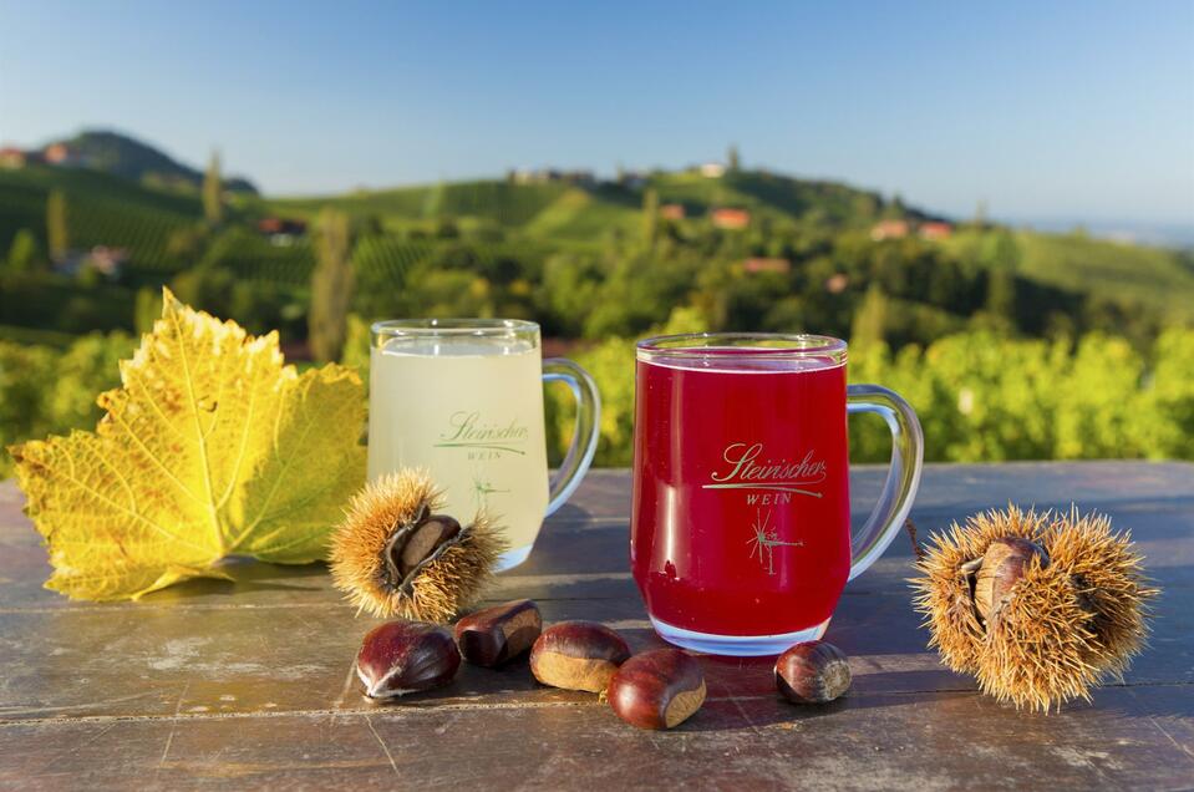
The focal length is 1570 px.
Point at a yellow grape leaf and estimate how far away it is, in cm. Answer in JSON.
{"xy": [196, 463], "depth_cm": 61.9}
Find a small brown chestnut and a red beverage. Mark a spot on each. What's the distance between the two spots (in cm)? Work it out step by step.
Small brown chestnut: at (406, 659), depth ~ 50.8 cm
Red beverage: at (740, 491), depth ~ 52.0 cm
Offset in the image plane ~ 12.2 cm
Depth offset = 52.0 - 50.8 = 1.2 cm
Distance = sqrt(offset in the image plane**2 + depth offset**2) = sqrt(12.2**2 + 1.2**2) = 12.3 cm
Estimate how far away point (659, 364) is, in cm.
53.4
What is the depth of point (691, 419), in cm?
52.6
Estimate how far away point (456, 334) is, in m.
0.614
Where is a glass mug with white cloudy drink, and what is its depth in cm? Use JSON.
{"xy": [476, 419], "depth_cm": 60.4}
